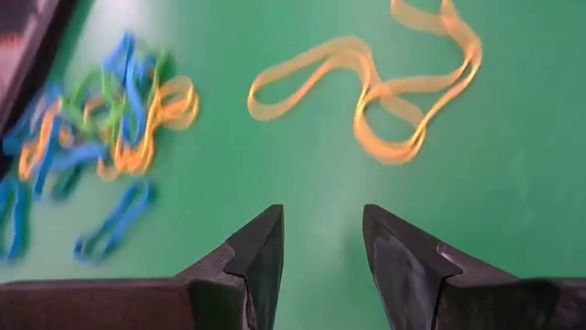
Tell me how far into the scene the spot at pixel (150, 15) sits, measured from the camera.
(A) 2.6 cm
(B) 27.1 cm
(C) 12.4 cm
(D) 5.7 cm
B
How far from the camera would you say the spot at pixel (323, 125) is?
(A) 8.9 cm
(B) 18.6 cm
B
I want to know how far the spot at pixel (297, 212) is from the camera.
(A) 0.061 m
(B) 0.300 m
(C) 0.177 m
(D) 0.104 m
C
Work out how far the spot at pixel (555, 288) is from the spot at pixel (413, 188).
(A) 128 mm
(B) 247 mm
A
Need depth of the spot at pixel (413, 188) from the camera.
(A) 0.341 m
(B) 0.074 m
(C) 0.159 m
C
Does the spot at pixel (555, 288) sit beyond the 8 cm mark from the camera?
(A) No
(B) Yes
A
